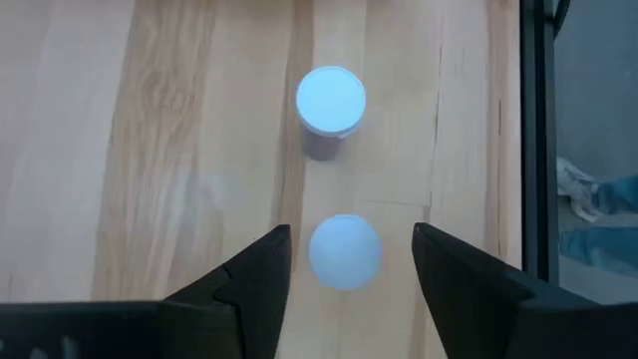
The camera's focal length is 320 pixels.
<question>Please check if the white bottle cap located at (331, 91)'s width goes beyond 6 centimeters. (yes/no)</question>
<answer>No</answer>
